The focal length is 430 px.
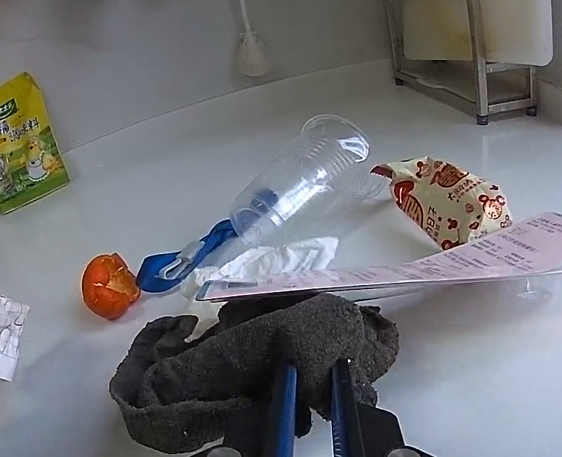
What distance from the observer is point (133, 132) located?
0.56m

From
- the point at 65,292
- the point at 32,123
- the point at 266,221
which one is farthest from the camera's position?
the point at 32,123

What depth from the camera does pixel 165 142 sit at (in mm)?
573

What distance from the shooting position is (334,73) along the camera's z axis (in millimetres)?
579

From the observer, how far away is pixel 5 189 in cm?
52.8

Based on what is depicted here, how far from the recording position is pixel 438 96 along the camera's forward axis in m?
0.49

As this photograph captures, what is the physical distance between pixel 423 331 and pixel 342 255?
8.3 centimetres

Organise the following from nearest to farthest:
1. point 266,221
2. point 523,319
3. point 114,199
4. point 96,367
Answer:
point 523,319 → point 96,367 → point 266,221 → point 114,199

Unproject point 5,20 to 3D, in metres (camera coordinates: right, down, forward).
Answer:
(-0.378, -0.296, 0.454)

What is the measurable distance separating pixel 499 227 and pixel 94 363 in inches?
9.60

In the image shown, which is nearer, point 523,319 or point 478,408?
point 478,408

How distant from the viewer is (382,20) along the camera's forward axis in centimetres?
55.4

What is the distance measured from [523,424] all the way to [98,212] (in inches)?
16.73

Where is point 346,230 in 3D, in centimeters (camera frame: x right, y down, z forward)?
(4.4, 0.1, 29.0)

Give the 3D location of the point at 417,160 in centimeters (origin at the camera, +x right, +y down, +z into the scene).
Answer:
(8.9, -4.6, 27.5)

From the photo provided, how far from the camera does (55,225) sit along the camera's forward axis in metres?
0.44

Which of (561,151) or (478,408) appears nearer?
(478,408)

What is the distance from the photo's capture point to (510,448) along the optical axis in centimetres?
13.4

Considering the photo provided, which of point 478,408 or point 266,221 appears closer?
point 478,408

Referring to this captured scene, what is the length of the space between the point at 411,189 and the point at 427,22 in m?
0.32

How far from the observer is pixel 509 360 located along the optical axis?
17.0 cm

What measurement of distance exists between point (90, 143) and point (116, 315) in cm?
38.3

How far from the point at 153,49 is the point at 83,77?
10.3cm
